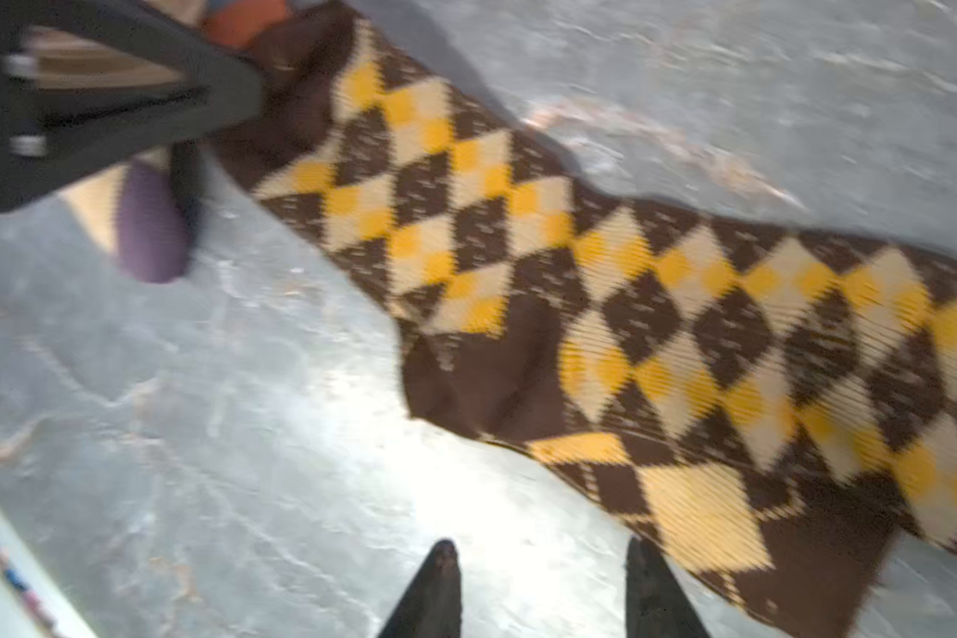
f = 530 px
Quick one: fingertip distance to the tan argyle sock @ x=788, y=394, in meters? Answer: approximately 0.107 m
